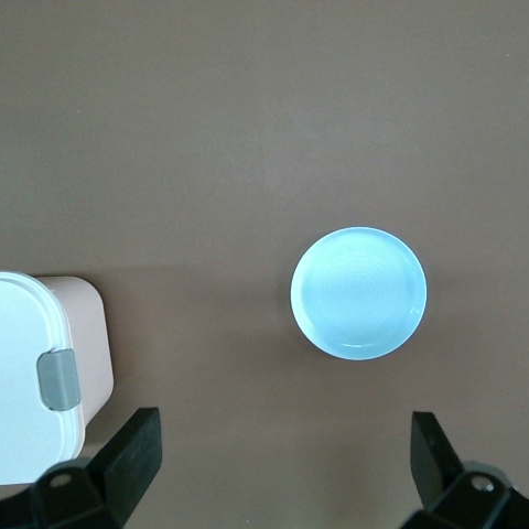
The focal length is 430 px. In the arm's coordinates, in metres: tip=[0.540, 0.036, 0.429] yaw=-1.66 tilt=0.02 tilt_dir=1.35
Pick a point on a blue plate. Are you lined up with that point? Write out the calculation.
Blue plate: at (357, 287)
Spot straight below the gripper: (312, 274)
Offset right in the image ≈ 0.062 m
Offset up in the image ≈ -0.019 m
Image right, in the arm's axes = (cos(yaw), sin(yaw)) = (cos(-1.66), sin(-1.66)) = (-0.089, -0.996)
Image up, in the arm's axes = (-sin(yaw), cos(yaw)) = (0.996, -0.089)
Move = offset right · image right + offset up · image up = 0.062 · (-0.089, -0.996) + (-0.019) · (0.996, -0.089) = (-0.024, -0.060) m
Goal = tip + move = (0.540, 0.036) + (-0.024, -0.060) = (0.516, -0.024) m
Distance to move = √((-0.024)² + (-0.060)²) = 0.065 m
Lined up (within 0.02 m)? 0.065 ≥ 0.02, so no
